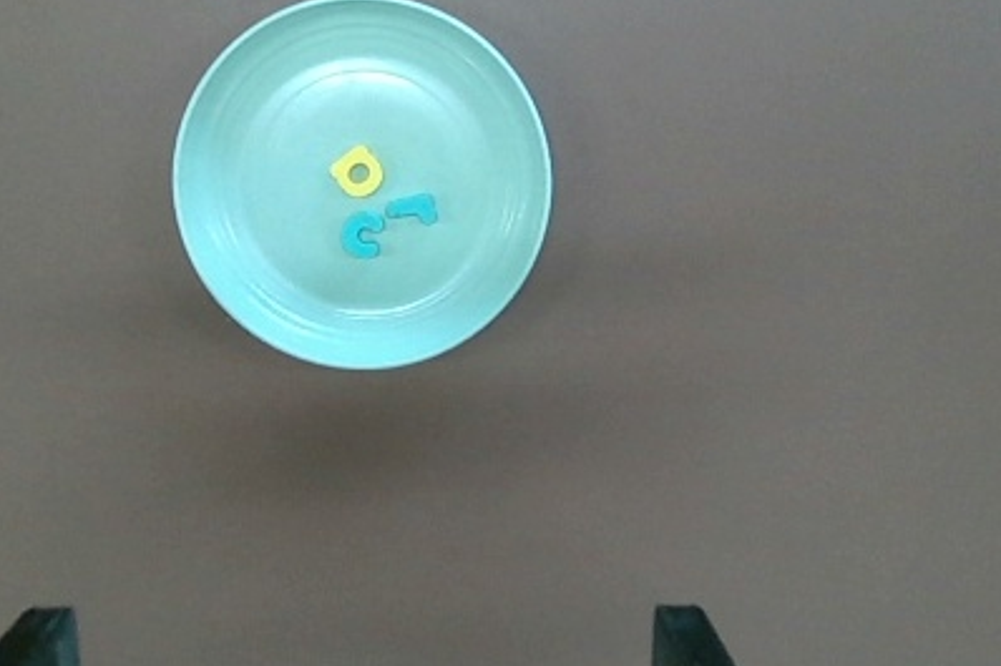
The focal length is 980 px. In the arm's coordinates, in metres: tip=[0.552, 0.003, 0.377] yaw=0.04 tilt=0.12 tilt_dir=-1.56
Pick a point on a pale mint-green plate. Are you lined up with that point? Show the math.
Pale mint-green plate: at (222, 240)
Spot straight below the gripper: (413, 228)
Offset right in the image ≈ -0.102 m
Offset up in the image ≈ -0.003 m
Image right, in the arm's axes = (cos(yaw), sin(yaw)) = (cos(0.04), sin(0.04)) = (0.999, 0.040)
Image up, in the arm's axes = (-sin(yaw), cos(yaw)) = (-0.040, 0.999)
Move = offset right × image right + offset up × image up = -0.102 × (0.999, 0.040) + (-0.003) × (-0.040, 0.999) = (-0.102, -0.007) m
Target = tip + move = (0.552, 0.003) + (-0.102, -0.007) = (0.450, -0.004) m
Distance to move = √((-0.102)² + (-0.007)²) = 0.102 m
Lined up (within 0.02 m)? 0.102 ≥ 0.02, so no
